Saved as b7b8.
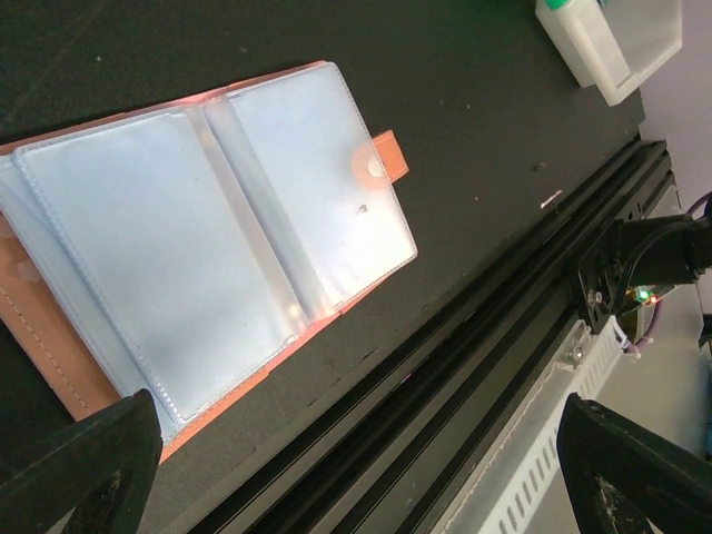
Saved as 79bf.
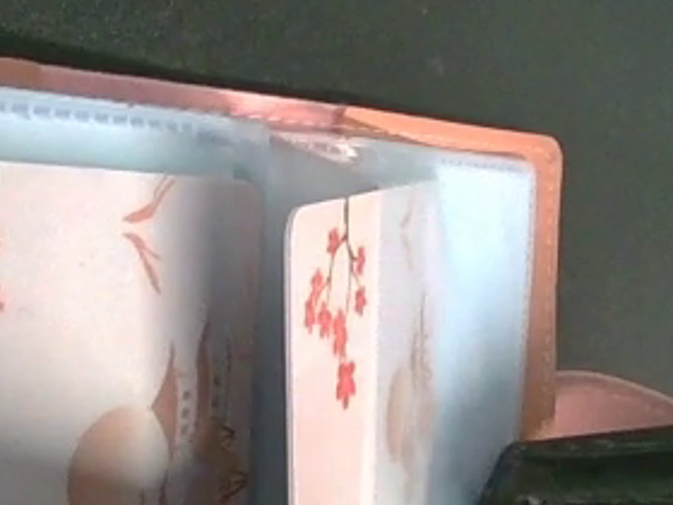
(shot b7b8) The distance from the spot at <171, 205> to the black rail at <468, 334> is 8 inches.
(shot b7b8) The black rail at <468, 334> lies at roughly 11 inches from the camera.
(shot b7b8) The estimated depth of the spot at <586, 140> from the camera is 16 inches.
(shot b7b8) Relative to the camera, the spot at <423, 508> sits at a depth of 9 inches.
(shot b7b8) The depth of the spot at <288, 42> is 7 inches.
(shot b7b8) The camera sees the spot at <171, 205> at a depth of 6 inches.
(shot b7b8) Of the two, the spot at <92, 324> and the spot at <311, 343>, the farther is the spot at <311, 343>.
